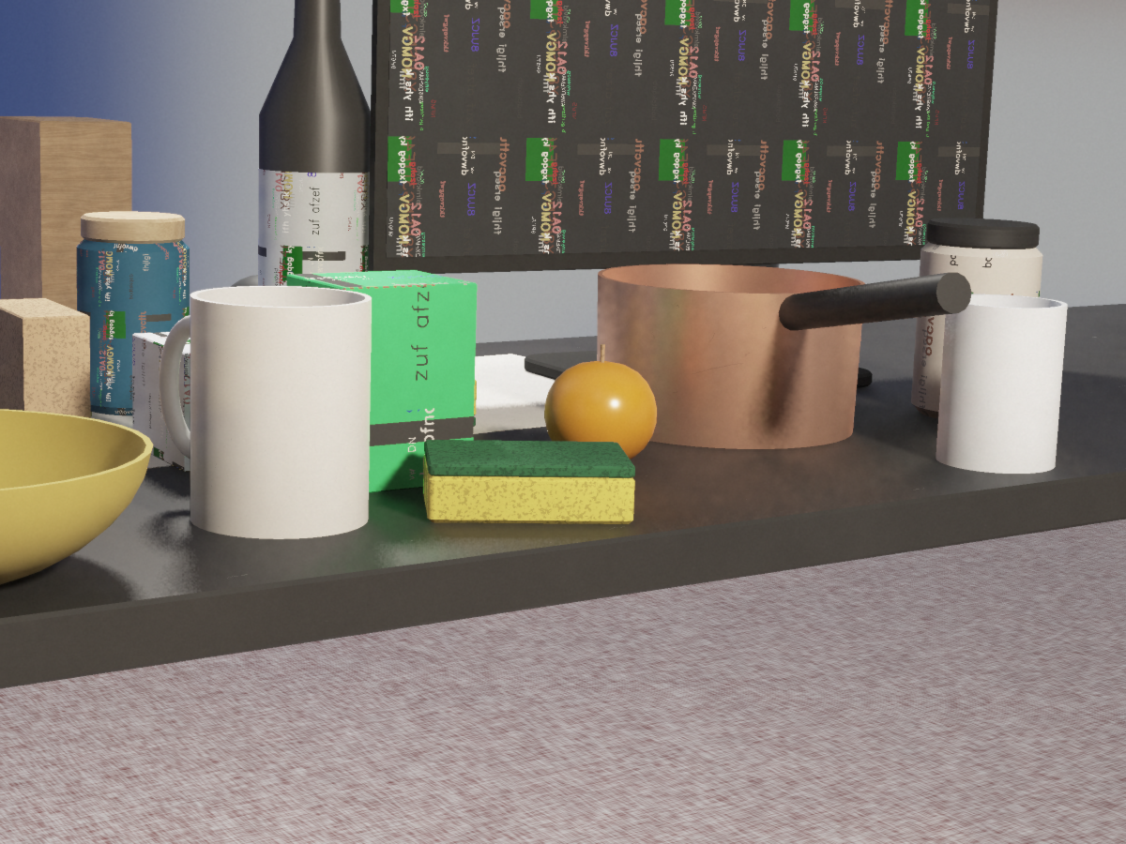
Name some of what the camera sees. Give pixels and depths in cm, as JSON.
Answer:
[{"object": "jar", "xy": [128, 293], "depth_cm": 124.6}]

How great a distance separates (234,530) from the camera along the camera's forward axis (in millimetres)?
963

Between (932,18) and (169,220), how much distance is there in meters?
0.63

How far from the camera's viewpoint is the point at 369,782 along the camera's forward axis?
3.26m

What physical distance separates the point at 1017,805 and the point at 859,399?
6.588ft

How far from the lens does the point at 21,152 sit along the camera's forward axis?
4514 millimetres

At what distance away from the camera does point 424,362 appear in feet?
3.52

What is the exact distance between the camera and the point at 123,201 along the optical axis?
454.2 cm

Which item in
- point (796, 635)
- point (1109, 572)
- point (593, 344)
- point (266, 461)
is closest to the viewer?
point (266, 461)

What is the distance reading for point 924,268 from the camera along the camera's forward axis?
1.35 metres

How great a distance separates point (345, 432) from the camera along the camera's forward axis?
0.97m

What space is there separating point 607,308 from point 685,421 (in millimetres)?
91

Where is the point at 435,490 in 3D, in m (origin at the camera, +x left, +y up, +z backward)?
(0.063, -0.034, -1.001)

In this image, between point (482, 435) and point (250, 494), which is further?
point (482, 435)

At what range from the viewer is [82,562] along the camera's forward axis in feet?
2.97

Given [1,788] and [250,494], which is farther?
[1,788]

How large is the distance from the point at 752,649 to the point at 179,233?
9.625ft

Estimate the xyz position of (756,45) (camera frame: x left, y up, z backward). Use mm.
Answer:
(-141, 274, -1471)
